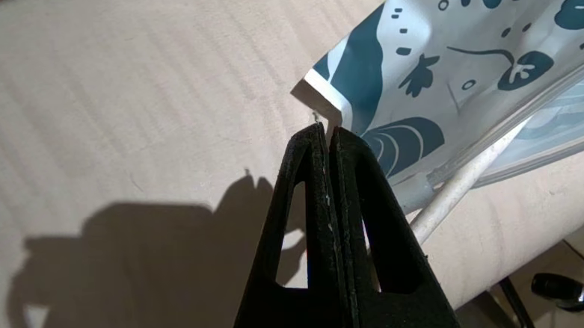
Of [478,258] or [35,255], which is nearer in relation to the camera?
[35,255]

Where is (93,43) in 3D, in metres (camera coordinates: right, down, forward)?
(-0.080, -0.048, 0.193)

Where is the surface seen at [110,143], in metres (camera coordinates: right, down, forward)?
(-0.072, -0.008, 0.190)

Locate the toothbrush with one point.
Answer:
(463, 181)

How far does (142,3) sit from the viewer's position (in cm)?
19.9

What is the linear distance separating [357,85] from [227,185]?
0.227 feet

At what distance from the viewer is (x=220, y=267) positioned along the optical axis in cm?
19.4

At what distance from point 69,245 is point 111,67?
0.234 feet

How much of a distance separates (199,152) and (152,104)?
0.089 feet

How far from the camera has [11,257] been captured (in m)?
0.18

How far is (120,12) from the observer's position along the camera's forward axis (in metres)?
0.20

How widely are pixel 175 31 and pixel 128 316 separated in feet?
0.38

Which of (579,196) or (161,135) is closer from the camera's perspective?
(161,135)

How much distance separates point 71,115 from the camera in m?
0.19

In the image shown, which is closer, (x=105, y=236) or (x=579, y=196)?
(x=105, y=236)

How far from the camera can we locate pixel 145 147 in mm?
193

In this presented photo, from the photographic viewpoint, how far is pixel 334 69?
211 millimetres

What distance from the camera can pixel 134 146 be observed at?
0.19m
